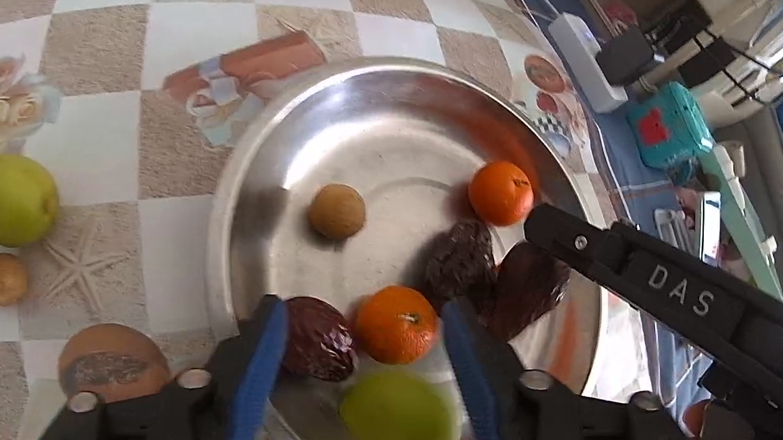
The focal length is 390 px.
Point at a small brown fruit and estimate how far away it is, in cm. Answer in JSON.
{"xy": [338, 207], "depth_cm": 17.7}
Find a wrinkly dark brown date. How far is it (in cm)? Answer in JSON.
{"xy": [320, 346], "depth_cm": 14.5}
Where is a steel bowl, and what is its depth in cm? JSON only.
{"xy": [398, 129], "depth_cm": 22.9}
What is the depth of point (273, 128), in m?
0.17
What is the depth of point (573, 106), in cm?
31.3
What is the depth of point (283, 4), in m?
0.23
